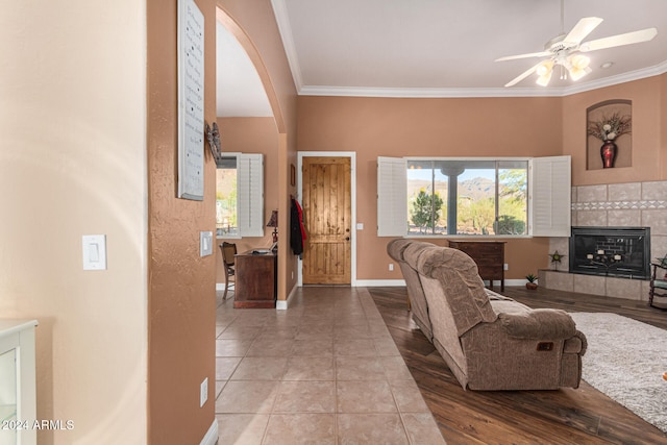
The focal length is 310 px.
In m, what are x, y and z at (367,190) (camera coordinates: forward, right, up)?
(5.79, 0.62, 0.59)

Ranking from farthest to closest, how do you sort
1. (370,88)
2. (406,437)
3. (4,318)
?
1. (370,88)
2. (406,437)
3. (4,318)

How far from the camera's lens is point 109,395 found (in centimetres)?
117

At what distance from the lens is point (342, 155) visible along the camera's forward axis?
18.9 feet

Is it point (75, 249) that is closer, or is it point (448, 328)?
point (75, 249)

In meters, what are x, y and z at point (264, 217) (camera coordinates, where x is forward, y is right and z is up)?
(5.92, -1.30, 0.10)

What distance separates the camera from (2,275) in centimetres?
117

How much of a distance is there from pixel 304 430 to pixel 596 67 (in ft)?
21.3

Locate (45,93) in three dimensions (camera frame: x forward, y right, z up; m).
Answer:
(1.18, -1.08, 0.48)

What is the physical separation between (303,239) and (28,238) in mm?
4023

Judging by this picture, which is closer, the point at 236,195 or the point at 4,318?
the point at 4,318

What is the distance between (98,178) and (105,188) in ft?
0.16

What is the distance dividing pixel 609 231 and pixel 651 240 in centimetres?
51

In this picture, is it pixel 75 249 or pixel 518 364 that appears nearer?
pixel 75 249

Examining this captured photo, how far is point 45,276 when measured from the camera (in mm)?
1171

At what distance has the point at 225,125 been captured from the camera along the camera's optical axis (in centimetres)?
603

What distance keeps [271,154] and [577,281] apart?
579cm

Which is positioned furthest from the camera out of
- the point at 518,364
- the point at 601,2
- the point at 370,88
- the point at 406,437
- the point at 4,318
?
the point at 370,88

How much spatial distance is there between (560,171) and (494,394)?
4.88 m

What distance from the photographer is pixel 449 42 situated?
14.1 ft

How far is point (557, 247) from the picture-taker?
224 inches

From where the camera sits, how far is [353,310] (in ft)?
14.1

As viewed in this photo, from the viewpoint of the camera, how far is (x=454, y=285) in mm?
2123
